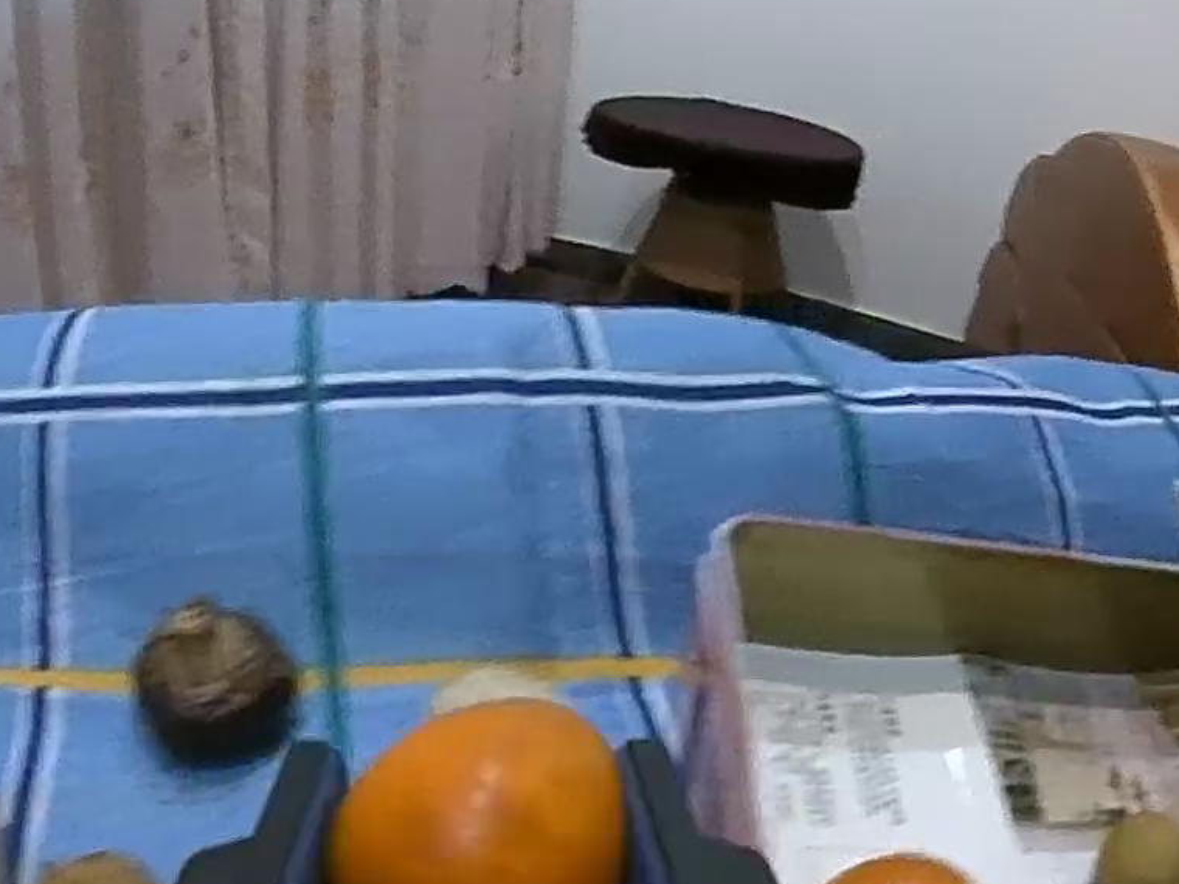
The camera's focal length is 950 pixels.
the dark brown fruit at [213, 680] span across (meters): 0.04
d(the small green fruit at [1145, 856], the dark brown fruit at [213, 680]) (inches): 9
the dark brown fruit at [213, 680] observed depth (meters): 0.21
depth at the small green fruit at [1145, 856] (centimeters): 17
